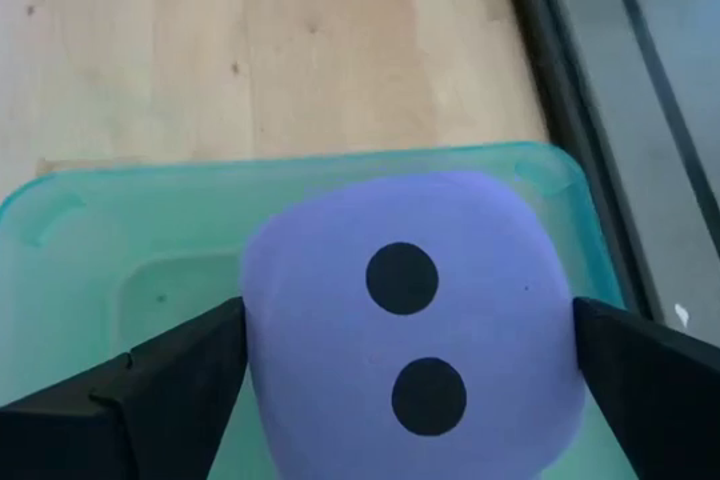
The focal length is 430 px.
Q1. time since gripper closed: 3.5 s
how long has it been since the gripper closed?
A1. it's been 3.5 s since the gripper closed.

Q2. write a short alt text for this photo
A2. a robot gripper holds a rounded purple object with black dots over a translucent teal tray on a wooden surface.

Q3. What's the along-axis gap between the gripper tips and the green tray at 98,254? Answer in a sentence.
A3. Only counting the approach direction, the green tray at 98,254 is forward of the fingertip plane by 7.0 cm.

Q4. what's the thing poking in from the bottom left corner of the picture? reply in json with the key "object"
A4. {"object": "black gripper finger"}

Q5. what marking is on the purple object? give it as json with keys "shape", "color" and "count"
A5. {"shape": "dot", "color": "black", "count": 2}

